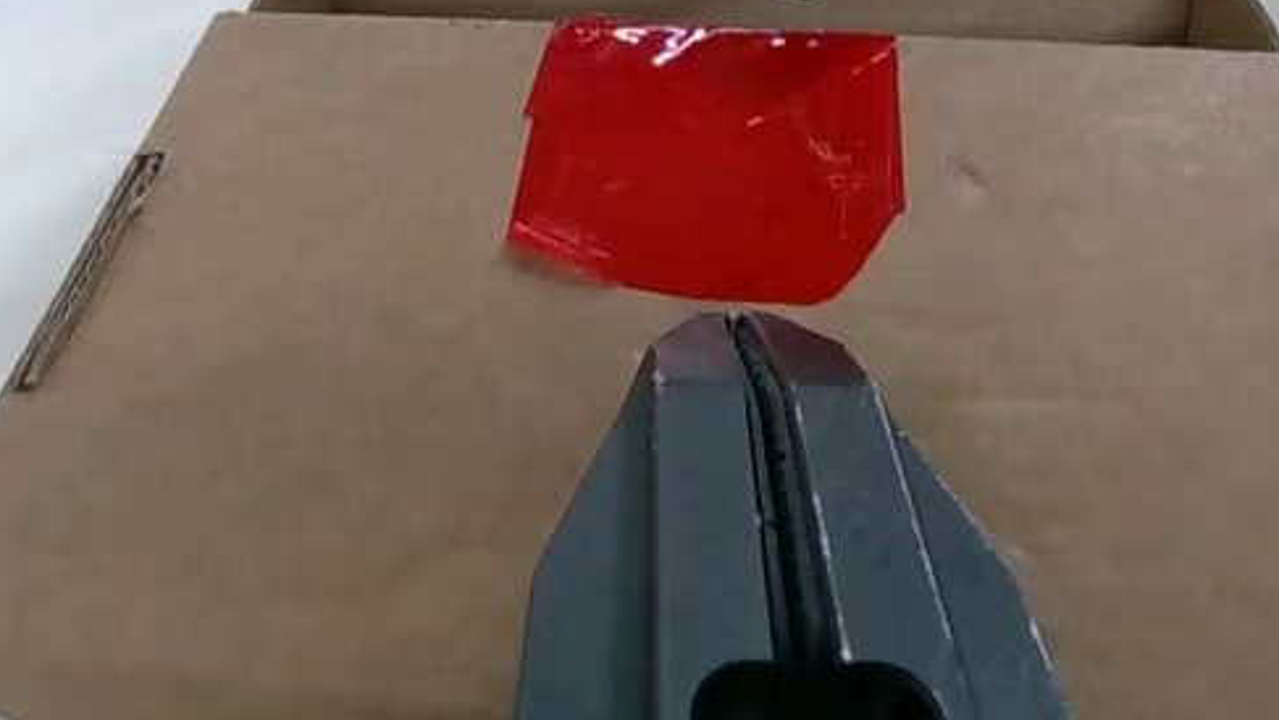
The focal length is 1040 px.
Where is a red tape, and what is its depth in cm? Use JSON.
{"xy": [720, 164], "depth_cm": 12.4}
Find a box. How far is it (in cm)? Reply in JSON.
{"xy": [229, 545], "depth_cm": 9.8}
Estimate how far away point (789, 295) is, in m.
0.112
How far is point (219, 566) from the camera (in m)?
0.096
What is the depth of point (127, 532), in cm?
10.0
